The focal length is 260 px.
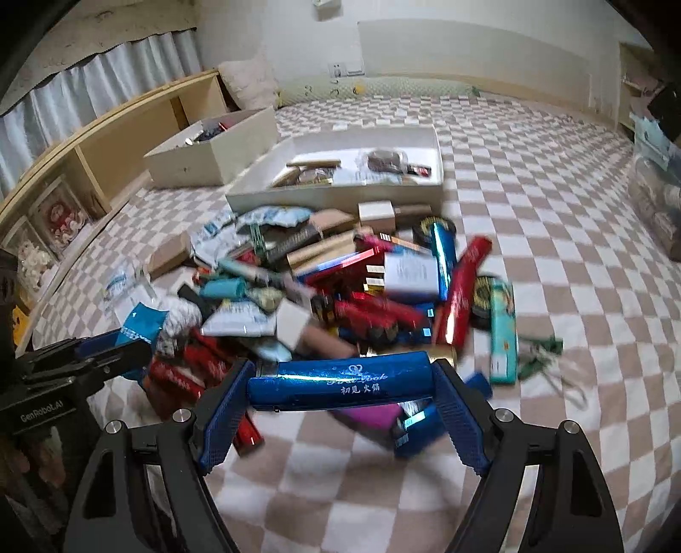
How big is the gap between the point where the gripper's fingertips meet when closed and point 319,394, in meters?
0.03

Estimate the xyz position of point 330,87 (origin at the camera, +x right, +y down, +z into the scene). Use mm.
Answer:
(-54, -921, 912)

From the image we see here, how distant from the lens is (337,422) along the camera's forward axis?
0.17 metres

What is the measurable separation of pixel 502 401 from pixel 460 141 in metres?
0.55

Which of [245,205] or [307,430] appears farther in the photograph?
[245,205]

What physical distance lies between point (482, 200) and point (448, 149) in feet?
0.68

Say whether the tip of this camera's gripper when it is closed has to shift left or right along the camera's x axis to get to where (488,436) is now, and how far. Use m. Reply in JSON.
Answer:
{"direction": "right", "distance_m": 0.041}

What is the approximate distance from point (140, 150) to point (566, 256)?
1344mm

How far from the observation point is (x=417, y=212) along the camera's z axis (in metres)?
0.28

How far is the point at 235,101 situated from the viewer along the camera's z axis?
2.852ft

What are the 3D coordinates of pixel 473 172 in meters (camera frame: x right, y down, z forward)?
(0.223, -0.207, 0.376)

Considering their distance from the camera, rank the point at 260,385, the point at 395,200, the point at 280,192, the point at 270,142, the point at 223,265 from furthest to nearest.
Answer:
the point at 270,142
the point at 280,192
the point at 395,200
the point at 223,265
the point at 260,385

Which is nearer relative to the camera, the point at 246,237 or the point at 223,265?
the point at 223,265

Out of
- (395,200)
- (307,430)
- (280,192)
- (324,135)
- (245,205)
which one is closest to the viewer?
(307,430)

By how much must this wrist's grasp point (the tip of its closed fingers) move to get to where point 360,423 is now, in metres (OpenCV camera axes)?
(0.011, 0.053, 0.033)

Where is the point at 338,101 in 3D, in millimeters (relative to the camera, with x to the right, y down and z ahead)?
(-20, -804, 893)

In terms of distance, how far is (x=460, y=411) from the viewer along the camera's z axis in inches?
2.97

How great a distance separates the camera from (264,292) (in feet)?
0.74

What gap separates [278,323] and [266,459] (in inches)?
4.25

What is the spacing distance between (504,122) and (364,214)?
700 millimetres

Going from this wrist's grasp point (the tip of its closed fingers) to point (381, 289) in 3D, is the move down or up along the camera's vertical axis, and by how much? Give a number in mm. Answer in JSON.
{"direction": "up", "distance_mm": 40}

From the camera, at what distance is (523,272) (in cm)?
22.1

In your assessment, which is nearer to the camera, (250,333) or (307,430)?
(307,430)

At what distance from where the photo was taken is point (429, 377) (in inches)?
4.11

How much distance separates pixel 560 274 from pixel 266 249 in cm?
32.4

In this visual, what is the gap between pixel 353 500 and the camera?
0.409ft

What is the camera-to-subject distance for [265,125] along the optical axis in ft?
1.86
